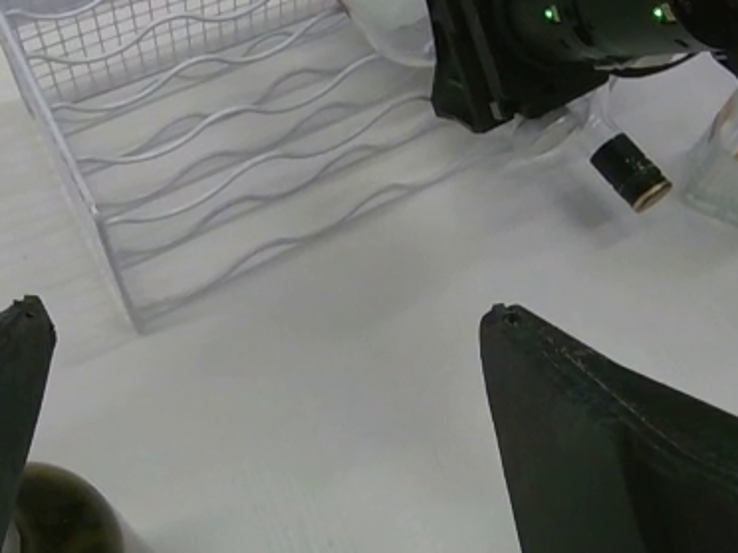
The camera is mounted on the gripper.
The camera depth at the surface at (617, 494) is 9 centimeters.
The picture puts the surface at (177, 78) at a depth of 57 centimeters.
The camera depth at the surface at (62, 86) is 56 centimeters.
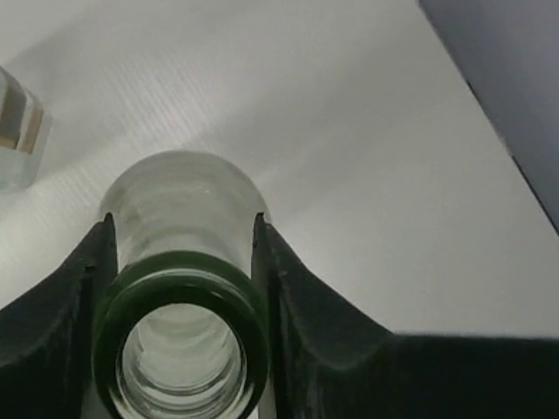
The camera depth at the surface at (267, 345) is 10 centimeters.
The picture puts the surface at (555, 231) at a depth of 46 centimeters.
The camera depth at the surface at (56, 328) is 8 centimeters.
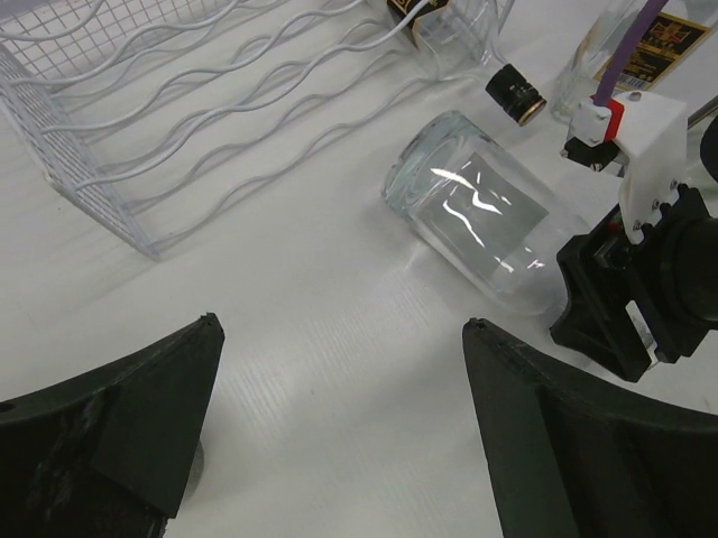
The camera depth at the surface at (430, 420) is 35 centimeters.
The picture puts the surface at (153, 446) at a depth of 10 centimeters.
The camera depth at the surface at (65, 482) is 7 centimeters.
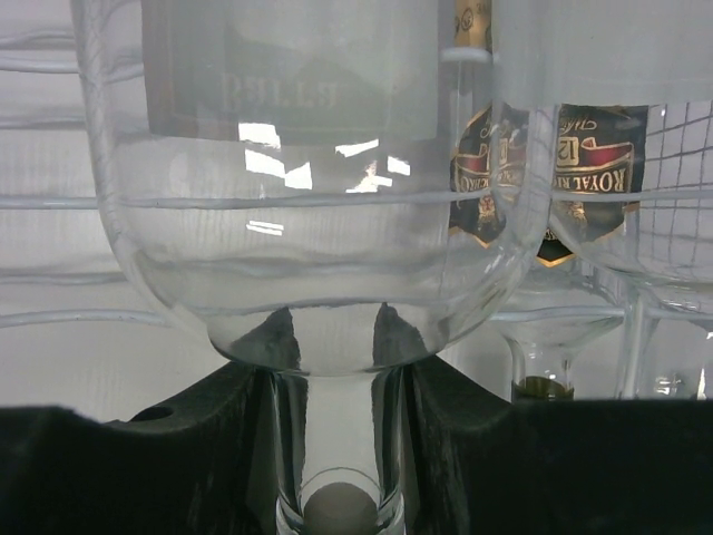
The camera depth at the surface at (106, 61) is 22 centimeters.
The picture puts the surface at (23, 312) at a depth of 25 centimeters.
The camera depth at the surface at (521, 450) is 4 centimeters.
